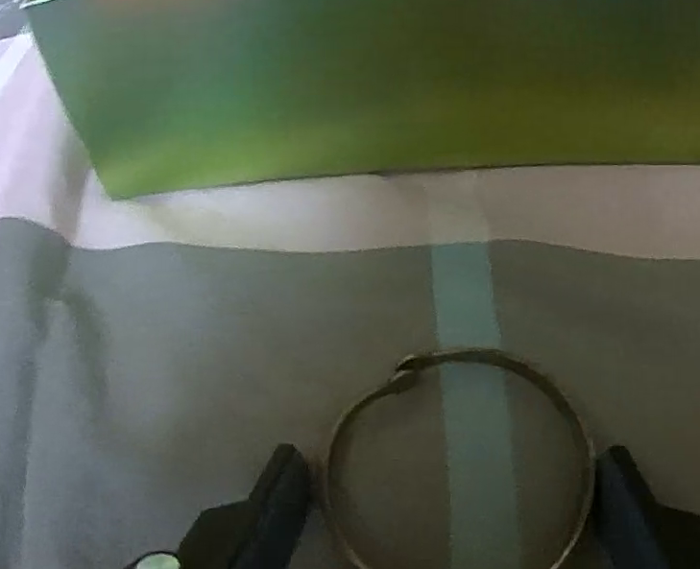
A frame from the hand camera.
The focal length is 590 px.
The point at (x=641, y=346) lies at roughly 13 cm from the camera.
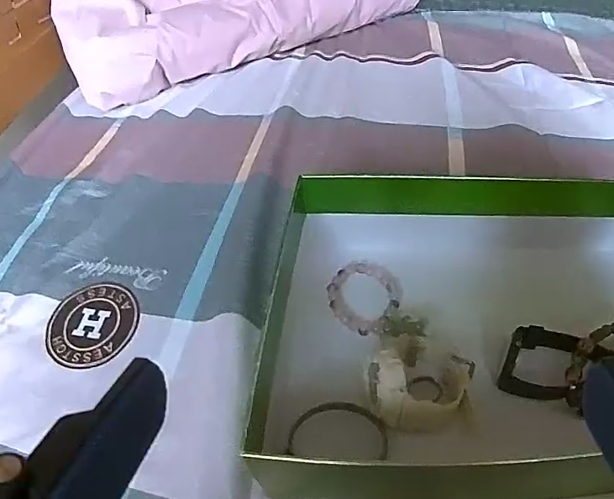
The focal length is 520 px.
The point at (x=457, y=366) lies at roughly 30 cm from the camera.
